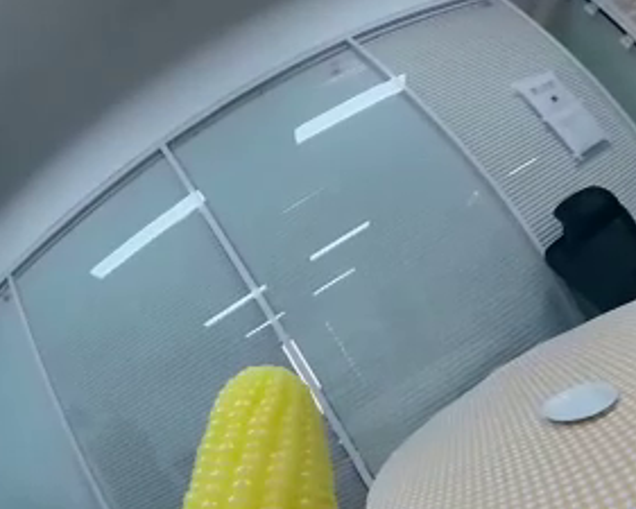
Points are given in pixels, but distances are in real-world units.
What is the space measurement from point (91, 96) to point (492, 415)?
2407mm

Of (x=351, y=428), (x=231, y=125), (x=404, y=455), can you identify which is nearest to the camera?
(x=404, y=455)

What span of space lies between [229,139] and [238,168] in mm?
177

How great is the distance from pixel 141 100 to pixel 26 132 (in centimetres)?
81.2

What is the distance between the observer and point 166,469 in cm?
109.6

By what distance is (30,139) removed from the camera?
5.560 feet

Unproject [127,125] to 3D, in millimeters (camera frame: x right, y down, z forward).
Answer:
(-955, -732, 1672)

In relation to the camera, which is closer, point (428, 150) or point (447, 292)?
point (447, 292)

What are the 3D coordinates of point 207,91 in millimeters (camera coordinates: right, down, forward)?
(-527, -855, 1711)

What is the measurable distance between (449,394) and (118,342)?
4.494 ft

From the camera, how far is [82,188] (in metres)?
1.56

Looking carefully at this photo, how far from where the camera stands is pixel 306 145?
1566mm

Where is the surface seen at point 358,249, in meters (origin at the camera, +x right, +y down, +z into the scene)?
(0.160, -0.020, 1.393)

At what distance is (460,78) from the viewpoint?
168.8 cm

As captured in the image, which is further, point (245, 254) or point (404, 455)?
point (245, 254)

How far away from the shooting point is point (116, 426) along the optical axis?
1.16m

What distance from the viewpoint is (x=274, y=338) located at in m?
1.28

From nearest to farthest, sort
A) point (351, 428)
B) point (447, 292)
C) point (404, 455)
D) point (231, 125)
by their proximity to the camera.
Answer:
1. point (404, 455)
2. point (351, 428)
3. point (447, 292)
4. point (231, 125)

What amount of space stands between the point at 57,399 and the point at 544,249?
223.9 centimetres

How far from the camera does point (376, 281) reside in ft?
4.42

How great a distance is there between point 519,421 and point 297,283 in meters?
0.90

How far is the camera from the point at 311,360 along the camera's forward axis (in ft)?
4.10

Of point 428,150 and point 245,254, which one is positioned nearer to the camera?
point 245,254
